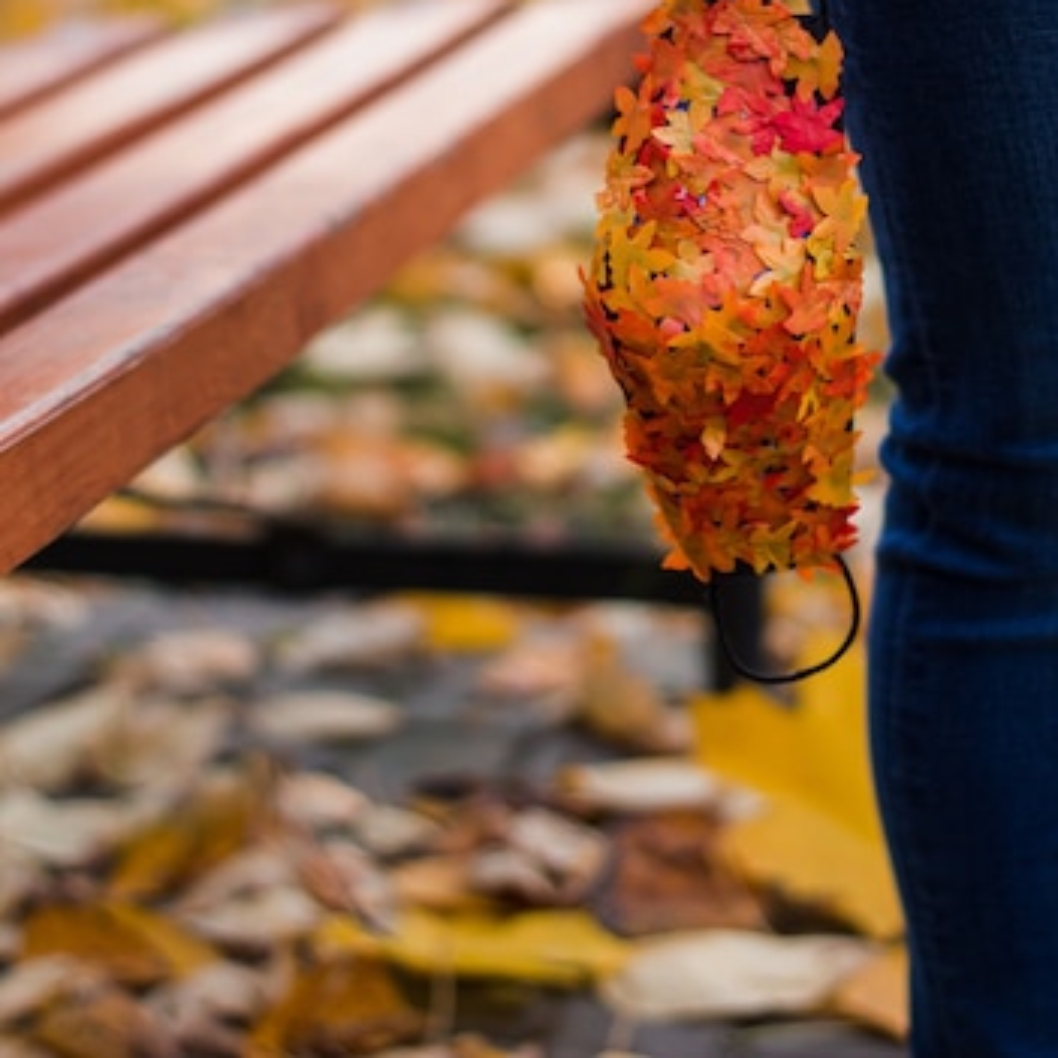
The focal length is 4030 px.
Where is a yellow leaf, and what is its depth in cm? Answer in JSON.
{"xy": [489, 944], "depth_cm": 159.9}
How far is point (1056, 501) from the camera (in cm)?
124.2
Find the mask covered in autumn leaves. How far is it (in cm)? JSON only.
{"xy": [736, 284], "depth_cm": 112.3}
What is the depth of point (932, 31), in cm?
120.3
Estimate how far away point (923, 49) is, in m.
1.21
